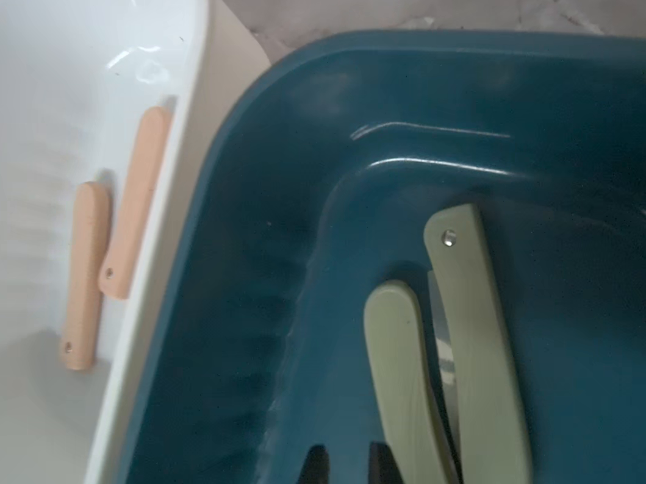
distance camera to the spot at pixel (332, 443)	0.168 metres
range to the spot at pixel (146, 160)	0.223 metres
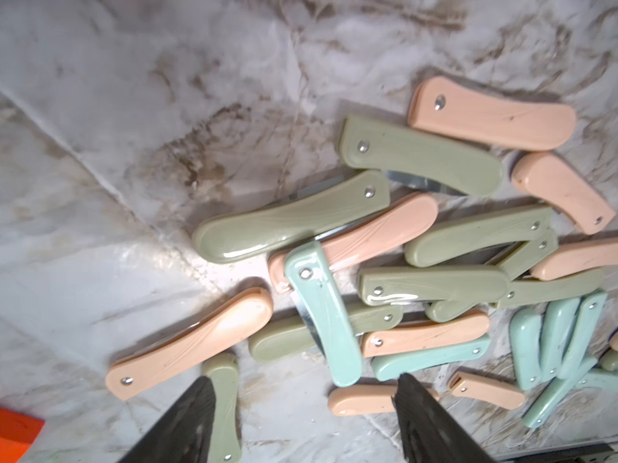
distance camera to the spot at pixel (517, 271)	0.177 metres
range to the spot at pixel (493, 81)	0.136 metres
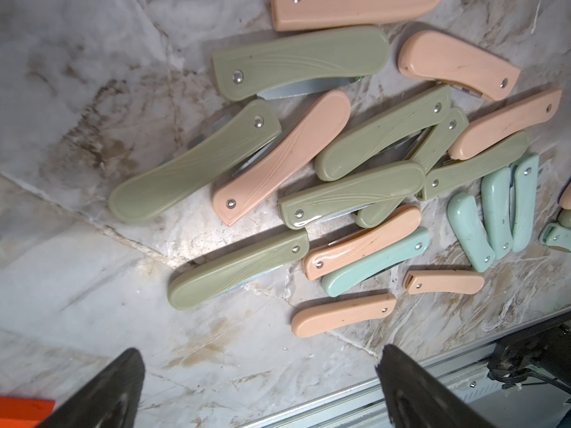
distance camera to the spot at pixel (221, 20)	0.115 metres
range to the spot at pixel (421, 70)	0.153 metres
